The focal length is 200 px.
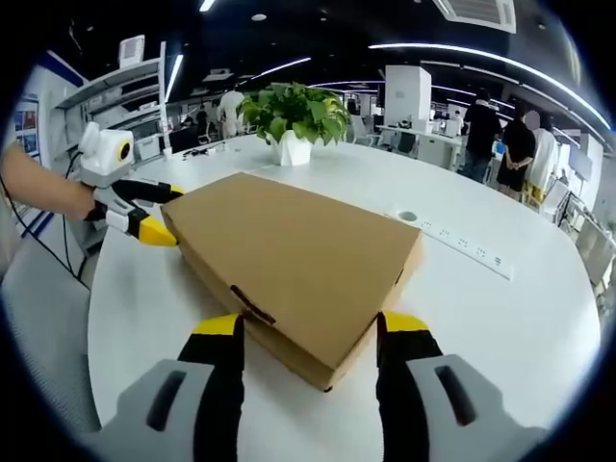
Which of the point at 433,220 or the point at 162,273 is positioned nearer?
the point at 162,273

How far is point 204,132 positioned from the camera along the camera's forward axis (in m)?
4.666

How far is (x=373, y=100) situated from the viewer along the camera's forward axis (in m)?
4.959

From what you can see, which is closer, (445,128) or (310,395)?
(310,395)

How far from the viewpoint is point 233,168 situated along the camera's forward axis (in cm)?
69.7

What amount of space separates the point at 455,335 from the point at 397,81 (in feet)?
19.187

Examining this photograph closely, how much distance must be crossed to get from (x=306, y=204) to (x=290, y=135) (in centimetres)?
48.8

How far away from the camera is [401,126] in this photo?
307.3 cm

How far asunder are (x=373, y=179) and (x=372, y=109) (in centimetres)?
586.8

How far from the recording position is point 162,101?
4.420 feet

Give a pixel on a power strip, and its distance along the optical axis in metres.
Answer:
[472,255], 0.265 metres

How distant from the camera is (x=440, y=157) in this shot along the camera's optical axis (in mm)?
2306

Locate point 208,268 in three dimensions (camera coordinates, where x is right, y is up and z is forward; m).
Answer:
(-0.075, -0.031, 0.137)

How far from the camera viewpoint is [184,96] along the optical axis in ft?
15.152

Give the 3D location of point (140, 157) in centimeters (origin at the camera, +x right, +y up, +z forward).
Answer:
(-186.5, 77.8, 157.5)

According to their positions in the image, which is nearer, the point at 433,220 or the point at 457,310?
the point at 457,310

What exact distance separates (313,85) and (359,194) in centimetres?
661.9

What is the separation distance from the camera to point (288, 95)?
20.12 inches
